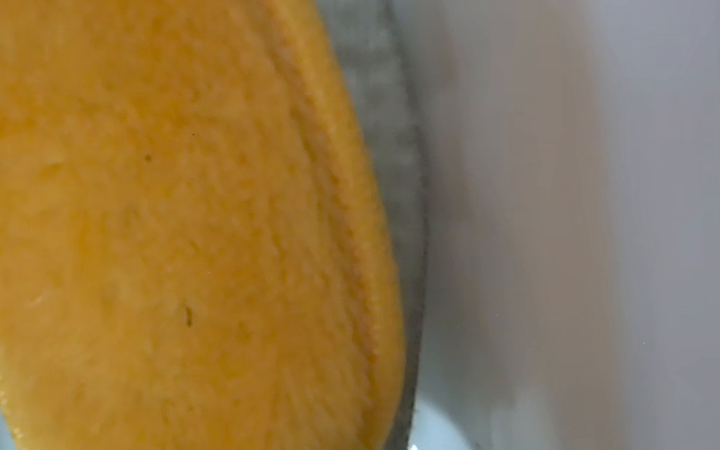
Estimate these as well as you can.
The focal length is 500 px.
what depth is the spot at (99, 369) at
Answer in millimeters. 94 millimeters
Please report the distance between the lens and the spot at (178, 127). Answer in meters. 0.081 meters
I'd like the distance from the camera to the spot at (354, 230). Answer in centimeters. 8.0 centimeters
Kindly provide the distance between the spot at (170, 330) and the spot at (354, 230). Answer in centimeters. 4.0 centimeters
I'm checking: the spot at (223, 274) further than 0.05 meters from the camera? yes
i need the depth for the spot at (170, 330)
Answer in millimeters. 89 millimeters
